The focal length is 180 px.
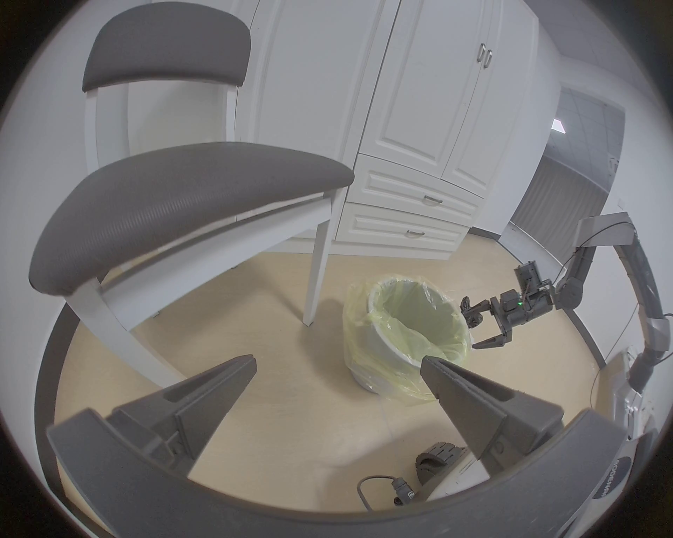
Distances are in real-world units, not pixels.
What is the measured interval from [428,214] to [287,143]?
26.43 inches

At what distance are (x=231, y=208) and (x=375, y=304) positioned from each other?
291 millimetres

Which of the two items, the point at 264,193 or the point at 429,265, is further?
the point at 429,265

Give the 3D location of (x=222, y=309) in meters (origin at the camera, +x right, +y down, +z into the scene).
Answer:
(-0.350, 0.121, 0.499)

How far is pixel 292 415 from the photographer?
337 mm

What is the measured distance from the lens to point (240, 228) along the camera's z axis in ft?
0.534

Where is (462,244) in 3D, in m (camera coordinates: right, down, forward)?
(1.126, -0.230, 1.414)

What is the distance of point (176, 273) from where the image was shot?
0.116 m

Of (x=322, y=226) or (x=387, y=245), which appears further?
(x=387, y=245)

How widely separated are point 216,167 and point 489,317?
113.6 centimetres

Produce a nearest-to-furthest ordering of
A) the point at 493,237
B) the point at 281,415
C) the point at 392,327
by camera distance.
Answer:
1. the point at 392,327
2. the point at 281,415
3. the point at 493,237

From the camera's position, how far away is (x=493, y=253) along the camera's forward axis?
4.968ft

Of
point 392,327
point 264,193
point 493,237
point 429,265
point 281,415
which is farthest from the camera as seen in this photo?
point 493,237

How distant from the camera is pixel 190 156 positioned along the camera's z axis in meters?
0.178

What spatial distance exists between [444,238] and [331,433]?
1.026 m

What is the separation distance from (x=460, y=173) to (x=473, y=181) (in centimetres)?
12.0

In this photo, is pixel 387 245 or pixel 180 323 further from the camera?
pixel 387 245

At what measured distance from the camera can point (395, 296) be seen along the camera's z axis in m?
0.424

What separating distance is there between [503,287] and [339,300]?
1.264m

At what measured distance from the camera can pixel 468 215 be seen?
83.6 cm

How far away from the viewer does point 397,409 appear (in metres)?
0.387

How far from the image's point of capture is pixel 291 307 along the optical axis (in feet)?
1.875

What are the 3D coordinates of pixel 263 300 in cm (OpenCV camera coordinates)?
(-23.9, 9.8, 56.7)
